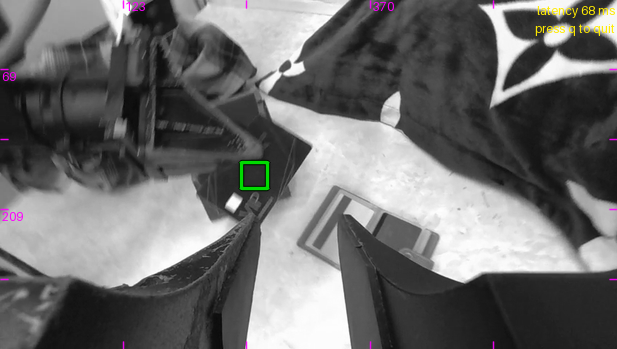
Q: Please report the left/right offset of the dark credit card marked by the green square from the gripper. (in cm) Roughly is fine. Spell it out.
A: left: four centimetres
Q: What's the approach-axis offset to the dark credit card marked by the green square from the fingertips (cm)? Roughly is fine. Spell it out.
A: eight centimetres
